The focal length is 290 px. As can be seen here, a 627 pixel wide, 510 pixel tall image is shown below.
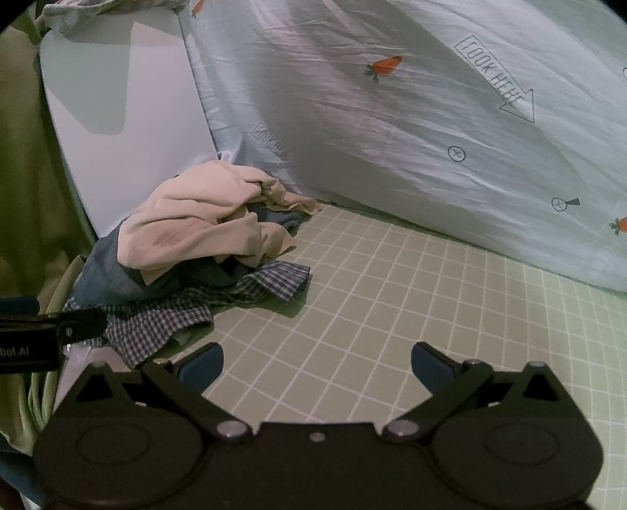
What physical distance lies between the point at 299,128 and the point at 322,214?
17.8 cm

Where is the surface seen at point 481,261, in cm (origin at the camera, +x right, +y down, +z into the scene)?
(27.3, -2.2, 43.1)

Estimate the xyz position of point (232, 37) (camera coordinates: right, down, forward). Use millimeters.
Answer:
(-176, -493, 438)

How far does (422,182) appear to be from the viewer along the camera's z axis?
1.447 feet

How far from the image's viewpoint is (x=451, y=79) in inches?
11.99

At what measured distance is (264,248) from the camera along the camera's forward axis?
440 mm

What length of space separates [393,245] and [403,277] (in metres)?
0.082

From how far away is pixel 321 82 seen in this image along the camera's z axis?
0.421 m

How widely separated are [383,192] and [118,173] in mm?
523

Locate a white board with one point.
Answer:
[118, 98]

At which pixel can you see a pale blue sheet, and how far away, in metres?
(392, 117), 0.400 metres

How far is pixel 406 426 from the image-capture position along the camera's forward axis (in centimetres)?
5.5

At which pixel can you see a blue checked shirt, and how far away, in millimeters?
[165, 314], 353 millimeters

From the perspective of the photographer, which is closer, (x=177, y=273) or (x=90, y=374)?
(x=90, y=374)

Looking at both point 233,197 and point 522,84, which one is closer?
point 522,84

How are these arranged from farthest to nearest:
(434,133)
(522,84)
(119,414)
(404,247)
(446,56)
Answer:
1. (404,247)
2. (434,133)
3. (446,56)
4. (522,84)
5. (119,414)

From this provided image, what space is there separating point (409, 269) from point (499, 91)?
298 mm

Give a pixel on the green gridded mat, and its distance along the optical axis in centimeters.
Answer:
(412, 298), 38.7 centimeters

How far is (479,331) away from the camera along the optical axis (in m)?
0.330

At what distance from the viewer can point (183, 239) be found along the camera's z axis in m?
0.353

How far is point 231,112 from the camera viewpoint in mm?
580

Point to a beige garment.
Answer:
(196, 223)
